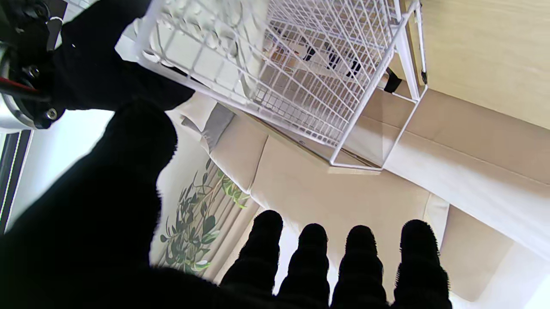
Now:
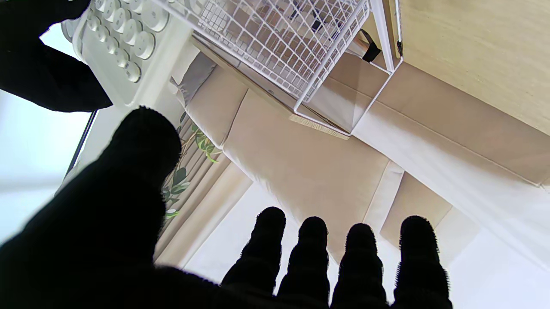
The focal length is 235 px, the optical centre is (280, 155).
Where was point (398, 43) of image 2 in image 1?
[423, 73]
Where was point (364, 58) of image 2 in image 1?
[386, 89]
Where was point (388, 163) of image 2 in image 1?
[429, 197]
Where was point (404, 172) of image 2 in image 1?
[450, 206]
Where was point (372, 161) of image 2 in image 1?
[411, 196]
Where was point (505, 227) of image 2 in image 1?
out of view
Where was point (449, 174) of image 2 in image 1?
[503, 204]
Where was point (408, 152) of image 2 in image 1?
[450, 182]
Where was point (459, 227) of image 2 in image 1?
[525, 263]
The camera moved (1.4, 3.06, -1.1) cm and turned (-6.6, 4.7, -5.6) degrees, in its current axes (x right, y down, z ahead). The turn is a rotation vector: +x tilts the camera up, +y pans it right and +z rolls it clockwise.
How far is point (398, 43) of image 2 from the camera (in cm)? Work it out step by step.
Match in image 1: (423, 73)
Lens distortion: small
Corrected for the turn = (423, 73) rotated by (6.6, -4.7, 5.6) degrees = (412, 60)
Parallax in y = 60 − 43 = 17 px
Pixels from centre = 60 − 155 = -95 px
Depth = (focal length × move down − pixels from centre × move ahead) ÷ parallax = (235 × 3.06 − (-95) × (-1.1)) ÷ 17 = (719.1 − 104.5) ÷ 17 = 614.6 ÷ 17 = 36.2 cm
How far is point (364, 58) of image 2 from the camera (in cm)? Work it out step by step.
Match in image 1: (386, 89)
Lens distortion: small
Corrected for the turn = (386, 89) rotated by (6.6, -4.7, 5.6) degrees = (374, 72)
Parallax in y = 72 − 58 = 14 px
Pixels from centre = 72 − 155 = -83 px
Depth = (focal length × move down − pixels from centre × move ahead) ÷ parallax = (235 × 3.06 − (-83) × (-1.1)) ÷ 14 = (719.1 − 91.3) ÷ 14 = 627.8 ÷ 14 = 44.8 cm
